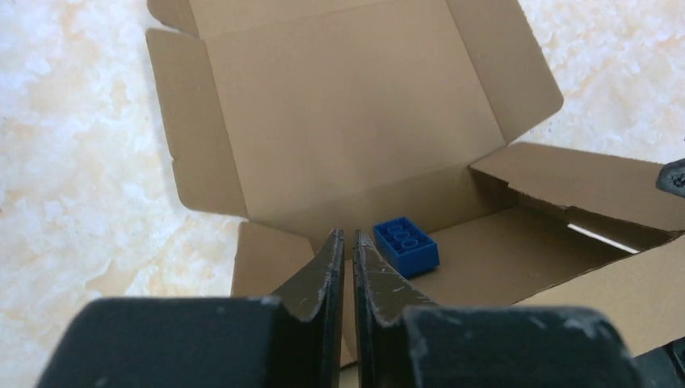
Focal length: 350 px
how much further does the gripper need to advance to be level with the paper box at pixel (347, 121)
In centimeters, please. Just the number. 18.8
